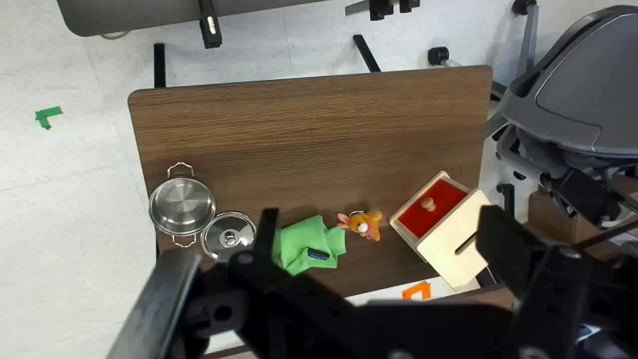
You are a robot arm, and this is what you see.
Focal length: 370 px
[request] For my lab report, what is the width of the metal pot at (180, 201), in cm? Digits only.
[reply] 10.0
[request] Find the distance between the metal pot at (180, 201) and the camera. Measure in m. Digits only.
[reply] 0.604
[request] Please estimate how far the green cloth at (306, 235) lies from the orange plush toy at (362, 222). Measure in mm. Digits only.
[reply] 106
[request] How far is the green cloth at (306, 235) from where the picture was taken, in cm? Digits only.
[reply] 65.6
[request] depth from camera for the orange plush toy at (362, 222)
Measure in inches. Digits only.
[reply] 26.7
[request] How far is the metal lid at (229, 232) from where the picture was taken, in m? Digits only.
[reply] 0.642
